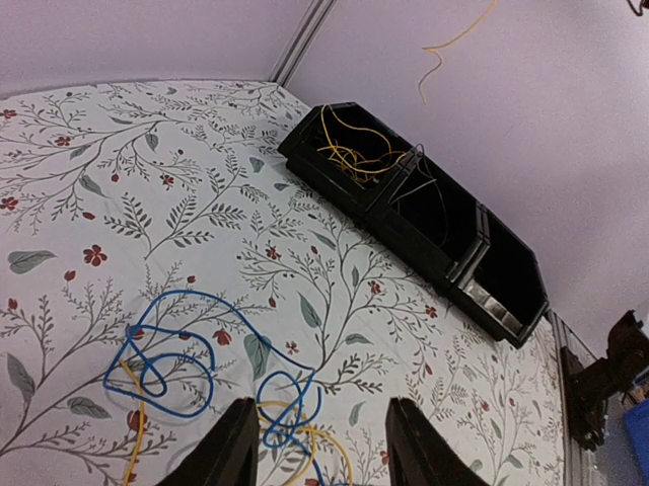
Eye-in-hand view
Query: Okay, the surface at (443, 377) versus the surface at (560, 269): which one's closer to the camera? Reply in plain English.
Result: That would be the surface at (443, 377).
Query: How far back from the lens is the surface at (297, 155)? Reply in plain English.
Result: The surface at (297, 155) sits about 36.7 cm away.
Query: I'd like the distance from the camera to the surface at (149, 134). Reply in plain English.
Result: 30.9 cm from the camera.
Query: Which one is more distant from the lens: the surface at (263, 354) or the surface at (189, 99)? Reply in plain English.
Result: The surface at (189, 99) is further away.
